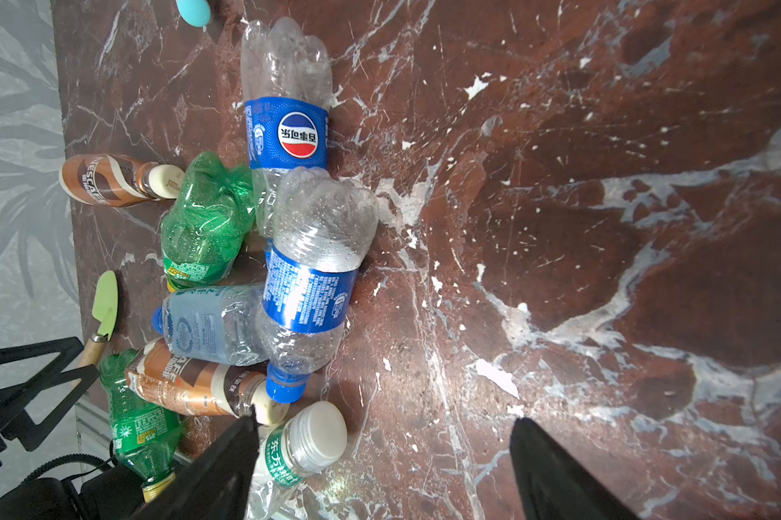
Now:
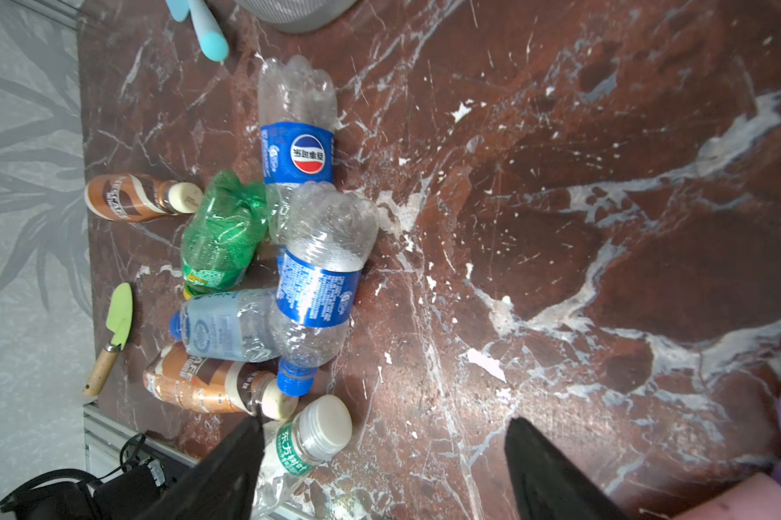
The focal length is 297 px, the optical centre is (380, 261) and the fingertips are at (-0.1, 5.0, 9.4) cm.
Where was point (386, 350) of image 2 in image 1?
[385, 356]
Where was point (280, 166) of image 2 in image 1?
[266, 148]
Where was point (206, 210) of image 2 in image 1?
[184, 198]
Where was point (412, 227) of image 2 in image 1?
[416, 220]
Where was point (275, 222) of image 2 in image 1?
[262, 212]
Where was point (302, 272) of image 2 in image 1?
[291, 272]
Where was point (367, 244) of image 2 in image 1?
[365, 240]
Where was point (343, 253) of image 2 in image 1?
[336, 251]
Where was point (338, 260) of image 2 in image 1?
[331, 259]
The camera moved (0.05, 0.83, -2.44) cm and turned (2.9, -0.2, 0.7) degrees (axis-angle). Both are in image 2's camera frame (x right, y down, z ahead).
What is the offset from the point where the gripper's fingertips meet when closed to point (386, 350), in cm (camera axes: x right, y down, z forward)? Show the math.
Same point in image 1: (385, 356)
Lens distortion: small
Without the rotation = (385, 356) rotated by (-2.9, 0.2, -0.7) degrees = (387, 373)
Disparity in y = 373 - 350 = 23 px
Pixels from centre = 373 - 261 = 112 px
Depth = (focal length * move down - pixels from centre * move ahead) / disparity = (297 * 0.83 - 112 * (-2.44)) / 23 = (246.51 - (-273.28)) / 23 = 519.79 / 23 = 22.6 cm
Right of the camera: about 0.4 cm
Down from the camera: about 6.4 cm
Offset = (right, down, depth) - fingertips = (0.4, 6.4, 22.6) - (-0.1, 5.0, 9.4) = (0.5, 1.4, 13.2) cm
Between the fingers? no
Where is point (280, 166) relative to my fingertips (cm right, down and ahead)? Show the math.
Same point in image 1: (266, 148)
Lens distortion: small
Without the rotation = (266, 148) rotated by (-2.9, 0.2, -0.7) degrees = (268, 166)
Disparity in x = 268 - 280 = -12 px
Pixels from centre = 268 - 380 = -112 px
Depth = (focal length * move right - pixels from centre * move ahead) / disparity = (297 * 0.05 - (-112) * (-2.44)) / (-12) = (14.85 - 273.28) / (-12) = -258.43 / (-12) = 21.5 cm
Right of the camera: about -7.3 cm
Down from the camera: about -6.5 cm
Offset = (right, down, depth) - fingertips = (-7.3, -6.5, 21.5) - (-0.1, 5.0, 9.4) = (-7.2, -11.5, 12.1) cm
Between the fingers? no
